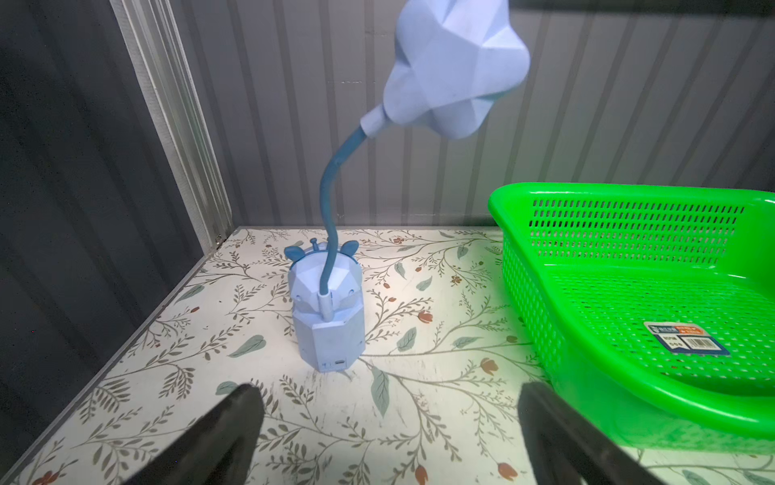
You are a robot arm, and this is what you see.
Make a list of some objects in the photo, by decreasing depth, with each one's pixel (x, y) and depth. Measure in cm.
- green plastic basket: [585, 266]; 34.4 cm
- light blue desk lamp: [455, 58]; 9.2 cm

